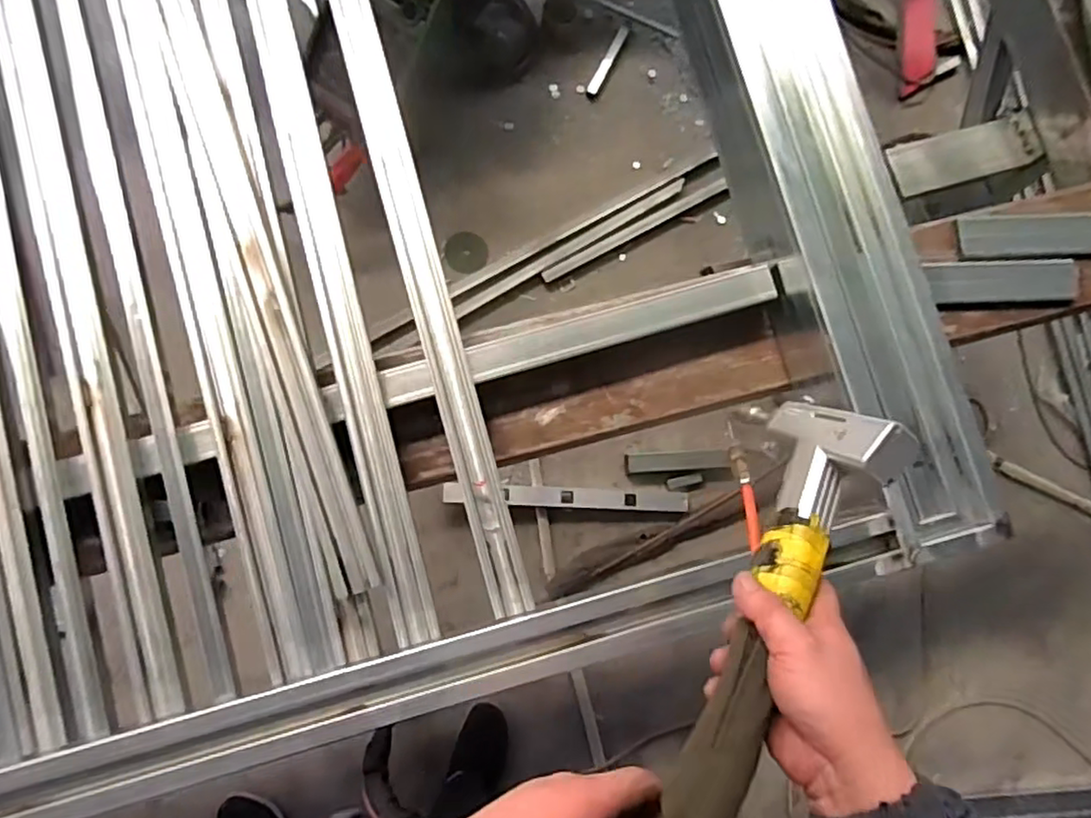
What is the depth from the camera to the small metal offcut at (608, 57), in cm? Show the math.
Opposite edges: (629, 26), (588, 99)
Actual size across the view ≈ 19.3 cm
Apparent size = √((629 - 588)² + (99 - 26)²) = 84 px
Focal length ≈ 650 px
Depth = focal length × actual size / apparent size = 650 × 19.3 / 84 = 149.3 cm
